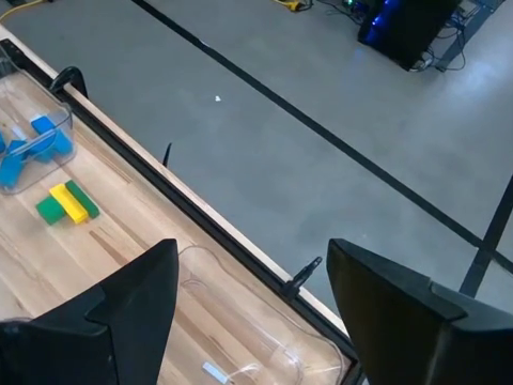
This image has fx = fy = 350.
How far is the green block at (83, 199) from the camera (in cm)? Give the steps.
True size ≈ 7.9 cm
Endpoints: (68, 180), (96, 216)
Size in pixels = √((96 − 68)² + (216 − 180)²) = 46 px
Distance = focal length × true size / size in pixels = 350 × 7.9 / 46 = 60.1 cm
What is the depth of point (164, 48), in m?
2.246
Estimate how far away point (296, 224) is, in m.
1.695
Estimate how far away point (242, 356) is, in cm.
51.0
